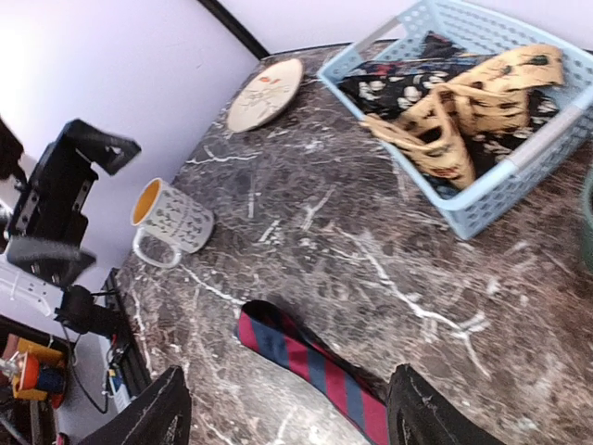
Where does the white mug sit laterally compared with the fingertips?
left: 7.4 inches
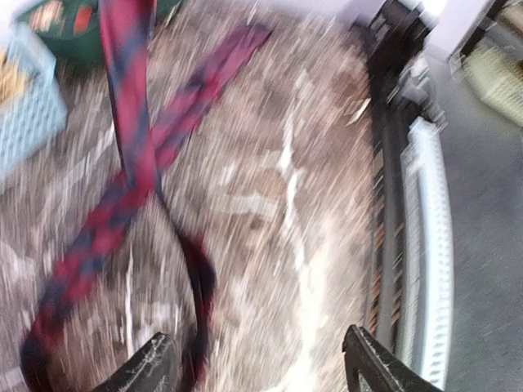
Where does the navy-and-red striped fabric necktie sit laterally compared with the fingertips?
left: 7.0 inches
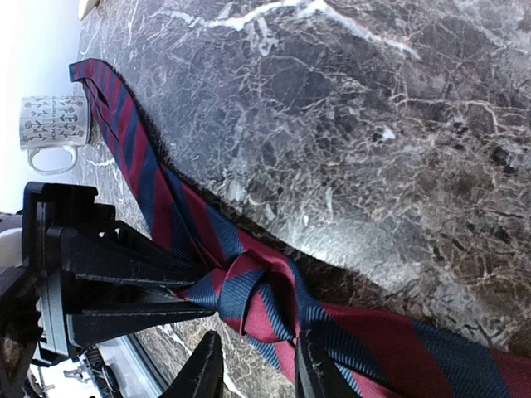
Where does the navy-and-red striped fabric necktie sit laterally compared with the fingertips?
right: 1.7 inches
